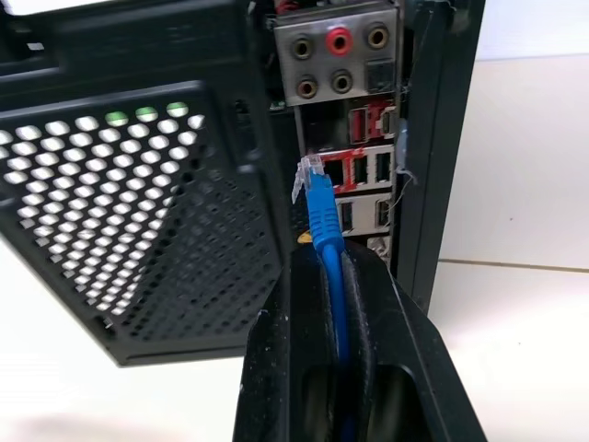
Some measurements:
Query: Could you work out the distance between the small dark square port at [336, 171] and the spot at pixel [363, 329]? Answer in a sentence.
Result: I'd say 3.5 inches.
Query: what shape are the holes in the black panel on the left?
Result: small and round
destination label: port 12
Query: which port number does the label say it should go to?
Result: port 12
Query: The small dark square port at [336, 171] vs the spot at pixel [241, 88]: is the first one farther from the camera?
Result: Yes.
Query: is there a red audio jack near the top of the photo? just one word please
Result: yes
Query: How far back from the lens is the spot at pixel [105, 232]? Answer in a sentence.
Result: It's roughly 6.3 inches from the lens.
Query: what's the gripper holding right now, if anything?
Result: it's holding a blue cable with a clear plastic plug on the end.
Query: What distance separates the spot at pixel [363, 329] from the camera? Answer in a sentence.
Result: Its depth is about 2.5 inches.
